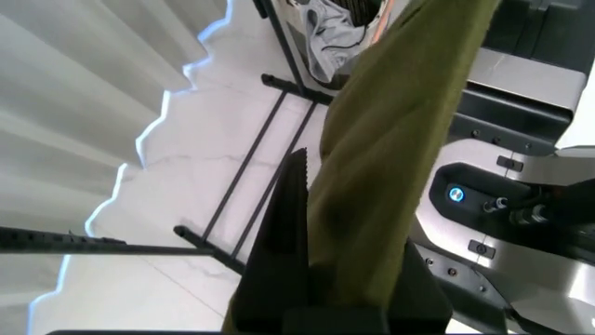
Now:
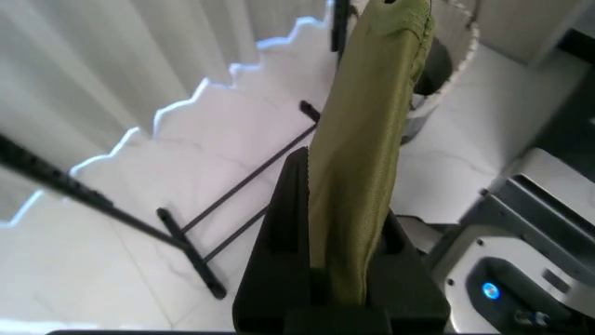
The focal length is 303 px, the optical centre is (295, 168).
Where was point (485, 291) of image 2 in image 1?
[452, 197]
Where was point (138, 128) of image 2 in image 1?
[126, 164]
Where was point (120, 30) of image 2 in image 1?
[63, 81]
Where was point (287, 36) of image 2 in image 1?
[224, 16]
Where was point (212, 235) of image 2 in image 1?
[231, 230]
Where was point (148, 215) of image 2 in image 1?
[168, 237]
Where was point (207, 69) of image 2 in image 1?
[163, 82]
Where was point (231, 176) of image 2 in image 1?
[226, 172]
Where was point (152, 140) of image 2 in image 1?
[143, 169]
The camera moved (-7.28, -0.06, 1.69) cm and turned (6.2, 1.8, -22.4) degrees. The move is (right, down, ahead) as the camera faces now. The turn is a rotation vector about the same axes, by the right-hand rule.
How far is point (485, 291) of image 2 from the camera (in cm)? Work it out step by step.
In image 1: (452, 197)
Lens distortion: small
Corrected for the turn = (452, 197) rotated by (-6.2, -1.8, 22.4) degrees = (415, 286)
Disparity in x = 415 - 485 = -70 px
Pixels from centre = 415 - 295 = 120 px
Depth = (focal length · move right - pixels from centre · move ahead) / disparity = (303 · (-7.28) - 120 · 1.69) / (-70) = (-2205.84 - 202.8) / (-70) = -2408.64 / (-70) = 34.4 cm
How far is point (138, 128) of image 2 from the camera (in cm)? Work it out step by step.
In image 1: (126, 164)
Lens distortion: small
Corrected for the turn = (126, 164) rotated by (-6.2, -1.8, 22.4) degrees = (123, 129)
Disparity in x = 123 - 138 = -15 px
Pixels from centre = 123 - 295 = -172 px
Depth = (focal length · move right - pixels from centre · move ahead) / disparity = (303 · (-7.28) - (-172) · 1.69) / (-15) = (-2205.84 - (-290.68)) / (-15) = -1915.16 / (-15) = 127.7 cm
